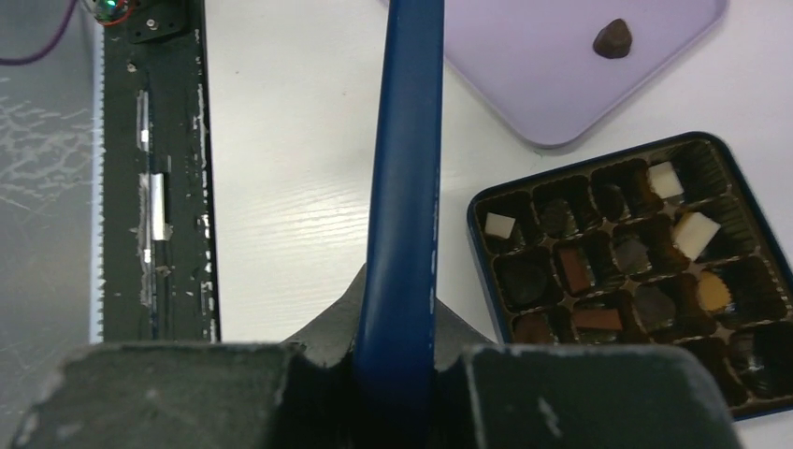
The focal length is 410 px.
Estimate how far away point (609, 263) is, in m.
0.289
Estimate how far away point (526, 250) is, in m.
0.295
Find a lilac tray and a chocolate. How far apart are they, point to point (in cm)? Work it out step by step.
Lilac tray: at (519, 41), depth ≈ 37.5 cm
Chocolate: at (612, 42), depth ≈ 34.5 cm
Offset across the image ≈ 7.3 cm
Depth offset = 37.5 − 34.5 = 3.0 cm
Total distance = √(offset across the image² + depth offset²) = √(7.3² + 3.0²) = 7.9 cm
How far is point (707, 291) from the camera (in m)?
0.289
